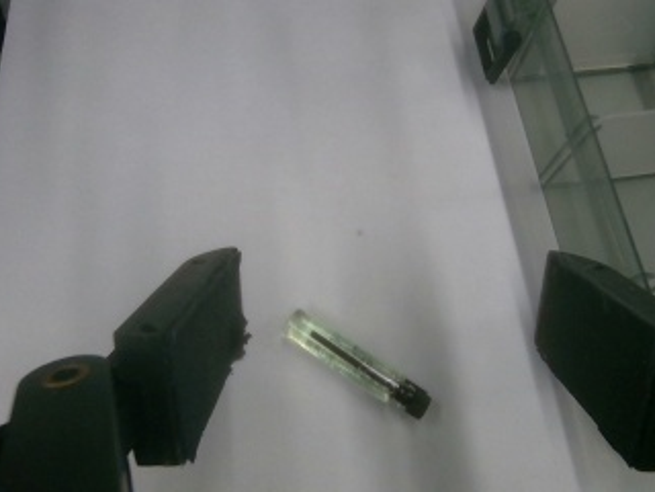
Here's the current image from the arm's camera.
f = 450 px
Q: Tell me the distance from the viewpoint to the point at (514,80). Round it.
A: Looks like 17 cm.
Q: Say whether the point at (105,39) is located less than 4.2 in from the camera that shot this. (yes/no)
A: No
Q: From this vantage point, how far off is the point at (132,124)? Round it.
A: I'd say 18 cm.
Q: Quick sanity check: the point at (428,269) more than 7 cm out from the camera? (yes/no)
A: Yes
